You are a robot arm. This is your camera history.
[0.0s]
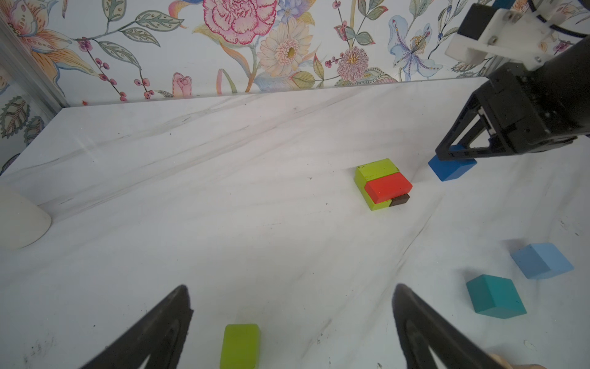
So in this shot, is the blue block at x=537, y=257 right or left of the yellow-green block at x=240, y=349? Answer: right
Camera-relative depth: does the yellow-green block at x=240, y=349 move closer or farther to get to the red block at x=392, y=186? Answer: farther
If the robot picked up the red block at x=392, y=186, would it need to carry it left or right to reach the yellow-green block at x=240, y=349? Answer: left
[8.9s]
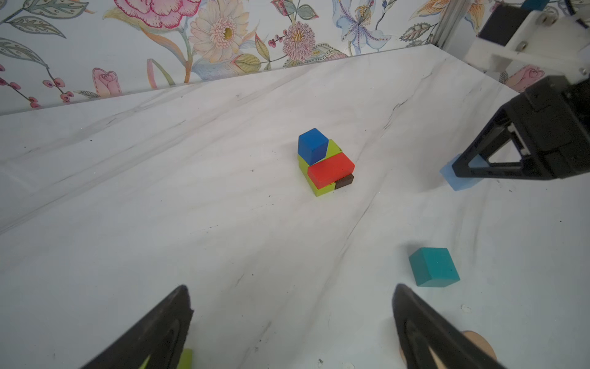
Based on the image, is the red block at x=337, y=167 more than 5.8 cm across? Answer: no
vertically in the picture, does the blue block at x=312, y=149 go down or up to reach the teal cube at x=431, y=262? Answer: down
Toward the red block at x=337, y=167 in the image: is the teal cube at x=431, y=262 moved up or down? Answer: up
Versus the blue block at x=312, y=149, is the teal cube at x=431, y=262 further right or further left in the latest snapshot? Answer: right
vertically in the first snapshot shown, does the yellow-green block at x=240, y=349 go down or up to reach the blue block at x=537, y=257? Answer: up
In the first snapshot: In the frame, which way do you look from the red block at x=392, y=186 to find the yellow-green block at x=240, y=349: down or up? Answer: down
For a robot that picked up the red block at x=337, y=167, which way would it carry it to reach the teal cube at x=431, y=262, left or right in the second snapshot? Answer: right
